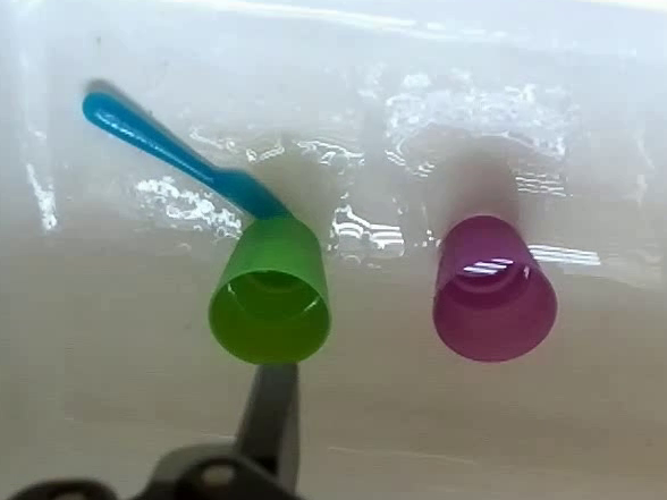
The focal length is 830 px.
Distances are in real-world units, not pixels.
Straight-line distance, pixel [582, 492] to pixel [584, 92]: 34 cm.
Straight-line distance, pixel [201, 253] to pixel [461, 302]: 20 cm.
Straight-line distance, pixel [317, 256] to pixel [429, 56]: 15 cm.
As far as I can tell, pixel [201, 253] is 60 cm from the camera.
The camera's distance to pixel [534, 369] comes out to 63 cm.
From the viewpoint of this photo, pixel [582, 492] is 68 cm away.
Seen from the camera, pixel [429, 56] lies at a depth of 53 cm.
